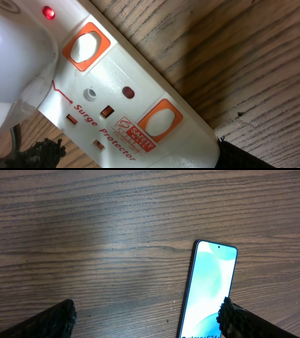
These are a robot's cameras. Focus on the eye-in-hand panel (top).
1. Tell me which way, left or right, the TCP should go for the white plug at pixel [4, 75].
Left.
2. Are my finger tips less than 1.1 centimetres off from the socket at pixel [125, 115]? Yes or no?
No.
